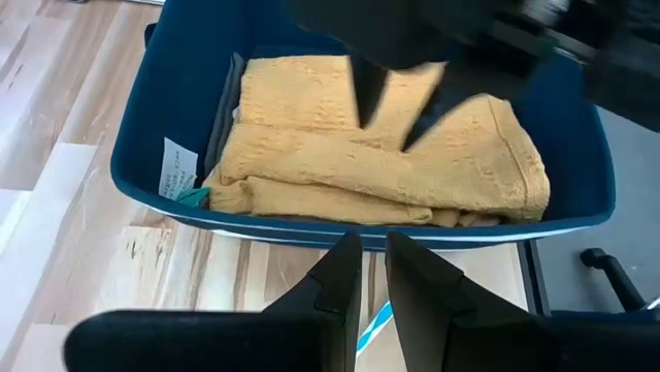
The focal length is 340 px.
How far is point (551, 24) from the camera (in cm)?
11.7
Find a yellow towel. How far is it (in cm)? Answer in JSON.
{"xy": [310, 166], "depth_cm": 25.5}
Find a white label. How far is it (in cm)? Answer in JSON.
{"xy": [177, 172], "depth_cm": 24.5}
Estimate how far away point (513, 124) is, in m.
0.27
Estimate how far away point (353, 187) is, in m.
0.25
